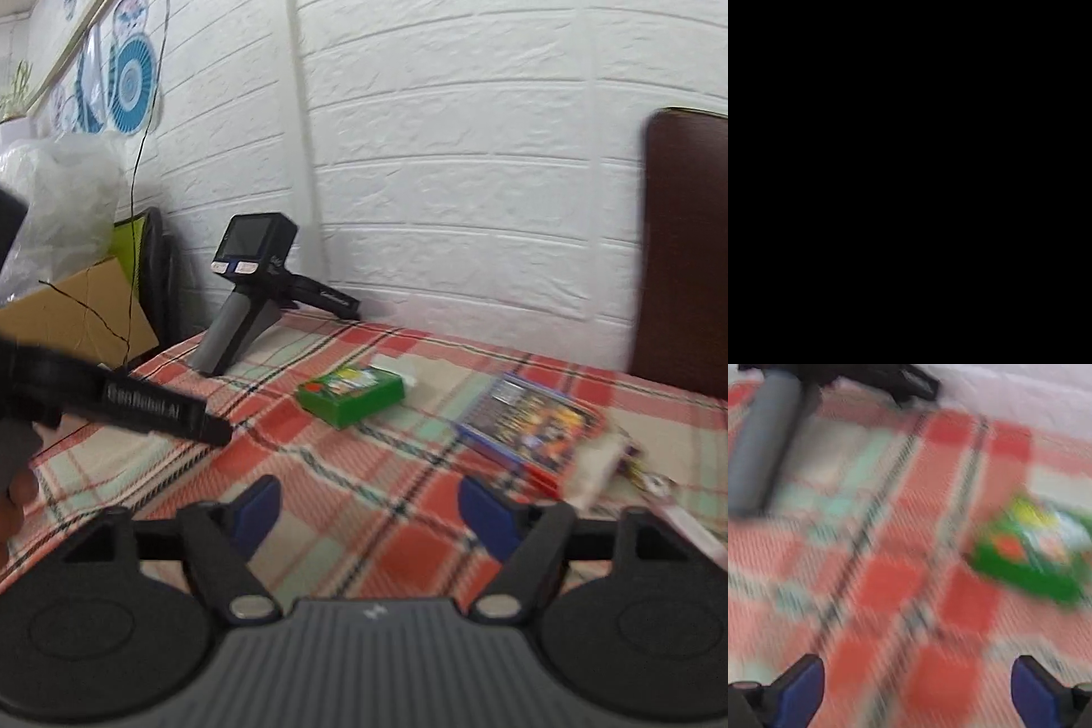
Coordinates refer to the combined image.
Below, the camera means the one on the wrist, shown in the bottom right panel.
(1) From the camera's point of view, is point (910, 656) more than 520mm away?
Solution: no
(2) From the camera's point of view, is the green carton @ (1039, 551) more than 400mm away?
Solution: no
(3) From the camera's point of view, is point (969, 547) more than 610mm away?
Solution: no
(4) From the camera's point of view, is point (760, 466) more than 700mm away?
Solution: no
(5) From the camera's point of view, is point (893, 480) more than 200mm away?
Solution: yes
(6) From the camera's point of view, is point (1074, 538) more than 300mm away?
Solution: no
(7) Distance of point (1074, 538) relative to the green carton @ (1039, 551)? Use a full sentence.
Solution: The distance of the green carton @ (1039, 551) from point (1074, 538) is about 24mm.
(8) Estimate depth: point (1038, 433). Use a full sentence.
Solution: The estimated depth of point (1038, 433) from the camera is 385mm.
